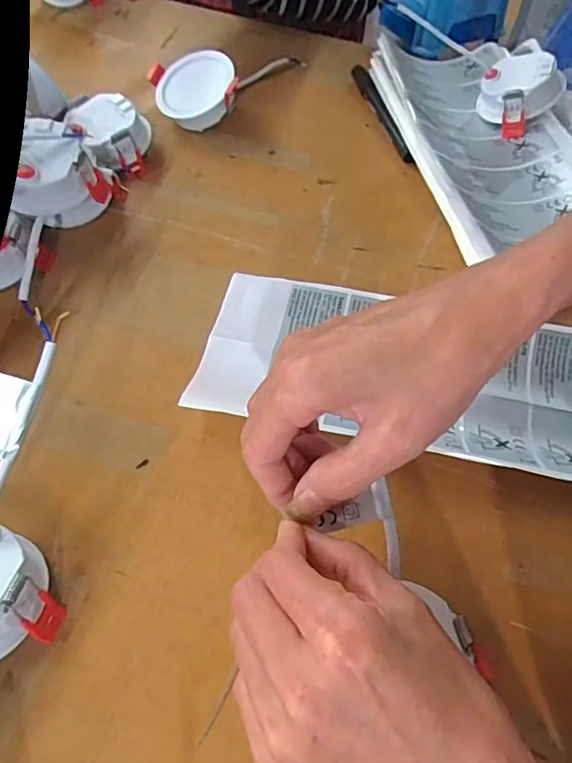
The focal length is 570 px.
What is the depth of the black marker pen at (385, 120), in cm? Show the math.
Edge pixels: (355, 65), (407, 163)
Actual span across the view ≈ 10.3 cm
Span in the image = √((407 - 355)² + (163 - 65)²) = 111 px
Depth = focal length × actual span / span in the image = 570 × 10.3 / 111 = 52.9 cm
